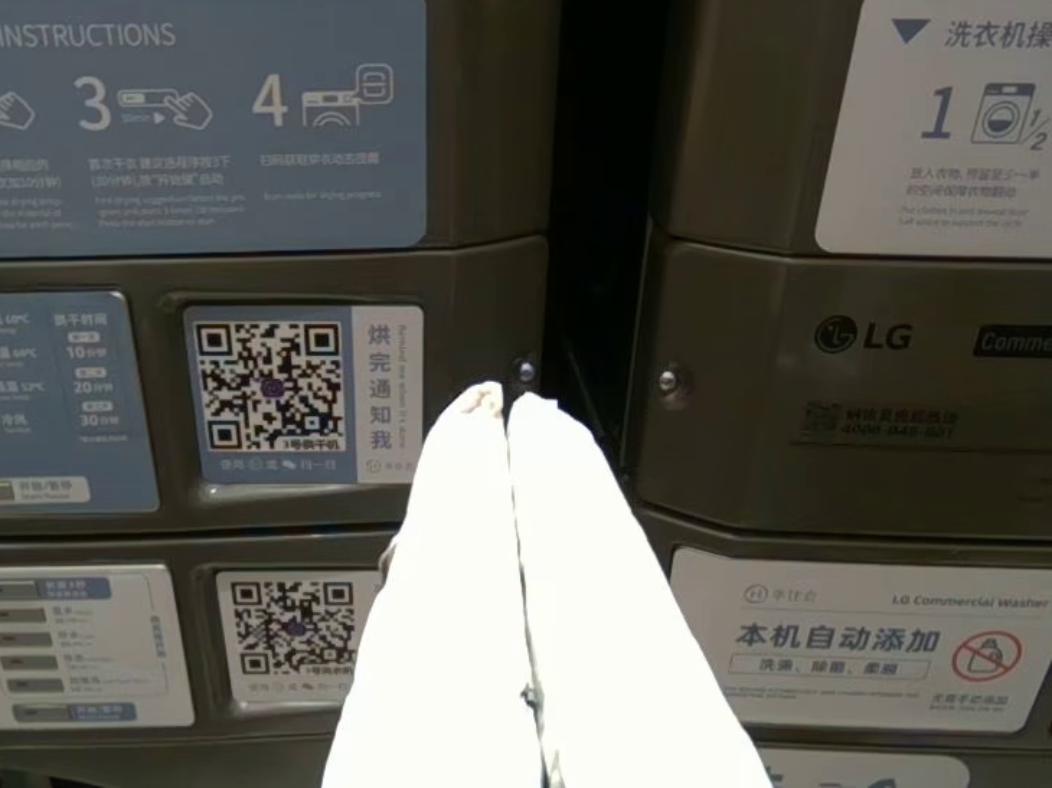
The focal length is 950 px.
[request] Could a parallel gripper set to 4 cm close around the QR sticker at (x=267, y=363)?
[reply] no
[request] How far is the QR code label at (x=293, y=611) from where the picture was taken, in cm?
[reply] about 47.7 cm
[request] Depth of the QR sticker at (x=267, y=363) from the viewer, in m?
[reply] about 0.408 m
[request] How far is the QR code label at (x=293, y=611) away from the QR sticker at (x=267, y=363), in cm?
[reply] about 13.5 cm
